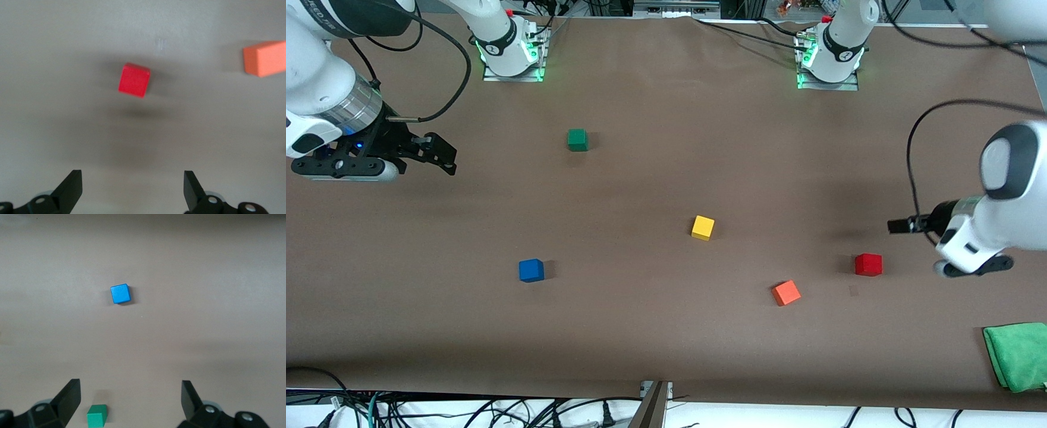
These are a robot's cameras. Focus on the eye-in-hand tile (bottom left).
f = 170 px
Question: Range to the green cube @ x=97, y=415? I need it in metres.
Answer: 0.552 m

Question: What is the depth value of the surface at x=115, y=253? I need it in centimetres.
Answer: 54.0 cm

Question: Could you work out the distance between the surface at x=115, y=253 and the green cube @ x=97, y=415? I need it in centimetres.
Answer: 52.3 cm

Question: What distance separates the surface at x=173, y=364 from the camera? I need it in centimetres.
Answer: 57.2 cm

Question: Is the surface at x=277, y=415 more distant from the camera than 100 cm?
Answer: no

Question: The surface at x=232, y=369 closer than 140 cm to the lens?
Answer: yes

